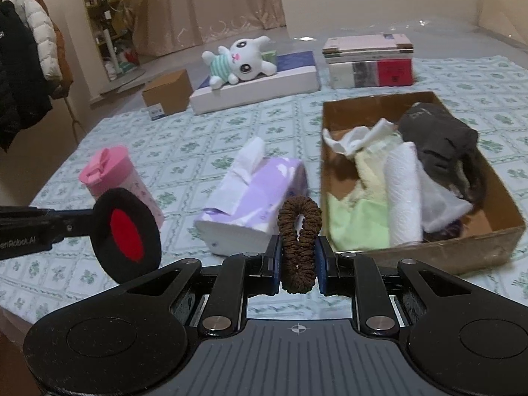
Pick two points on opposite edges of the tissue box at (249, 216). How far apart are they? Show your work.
Actual span ≈ 16.0 cm
Endpoints: (210, 249), (305, 171)
Span in pixels = √((305 − 210)² + (249 − 171)²) = 123 px
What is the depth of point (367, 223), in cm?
30.4
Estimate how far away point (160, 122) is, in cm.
77.2
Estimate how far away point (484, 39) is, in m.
1.067
